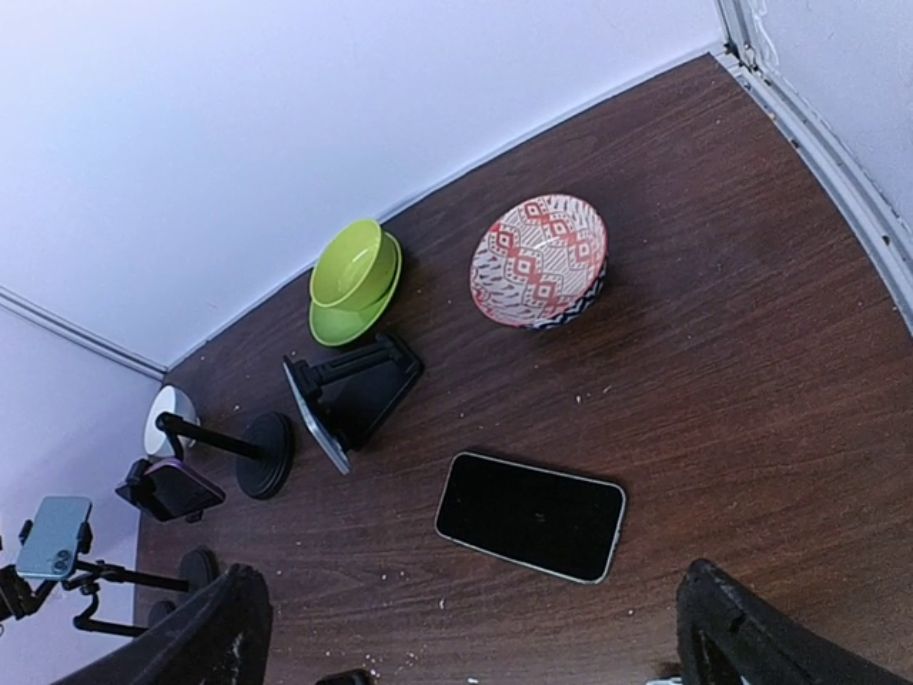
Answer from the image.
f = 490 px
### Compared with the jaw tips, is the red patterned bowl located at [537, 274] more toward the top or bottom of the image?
The red patterned bowl located at [537, 274] is nearer the top of the image than the jaw tips.

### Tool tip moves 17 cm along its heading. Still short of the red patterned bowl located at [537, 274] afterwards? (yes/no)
Yes

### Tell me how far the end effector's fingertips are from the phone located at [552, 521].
Distance is 24.9 cm.

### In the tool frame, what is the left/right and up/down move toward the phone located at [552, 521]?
It's 6.0 cm to the right and 15.9 cm down in the gripper's frame.

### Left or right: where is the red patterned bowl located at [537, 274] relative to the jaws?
Hmm, right.

